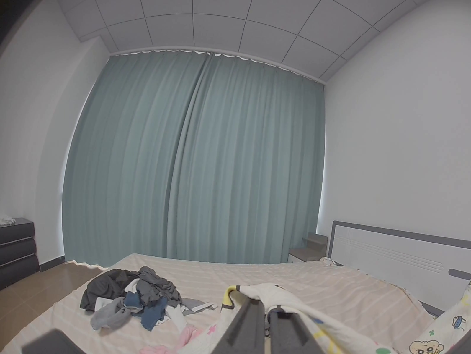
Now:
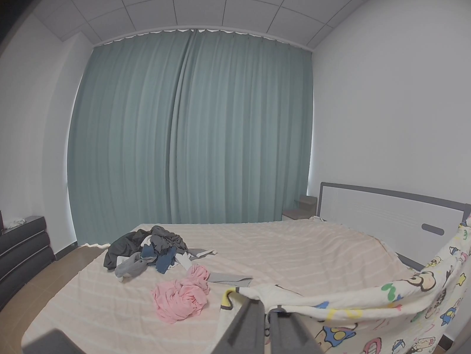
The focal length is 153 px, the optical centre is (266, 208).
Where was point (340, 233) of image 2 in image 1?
[359, 283]
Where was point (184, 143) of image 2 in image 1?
[188, 169]
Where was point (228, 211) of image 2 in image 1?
[230, 247]
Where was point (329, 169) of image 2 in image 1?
[341, 207]
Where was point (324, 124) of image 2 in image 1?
[337, 160]
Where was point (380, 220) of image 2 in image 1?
[402, 266]
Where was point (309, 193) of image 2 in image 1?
[318, 232]
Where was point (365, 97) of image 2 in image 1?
[383, 131]
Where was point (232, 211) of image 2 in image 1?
[235, 247]
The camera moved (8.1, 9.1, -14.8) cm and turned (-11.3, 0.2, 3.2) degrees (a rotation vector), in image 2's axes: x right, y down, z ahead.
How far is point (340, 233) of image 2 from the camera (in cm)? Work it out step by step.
Match in image 1: (359, 283)
Lens distortion: too large to triangulate
Depth by eye ~ 107.8 cm
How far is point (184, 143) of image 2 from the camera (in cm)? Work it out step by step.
Match in image 1: (188, 169)
Lens distortion: too large to triangulate
Depth by eye ~ 146.9 cm
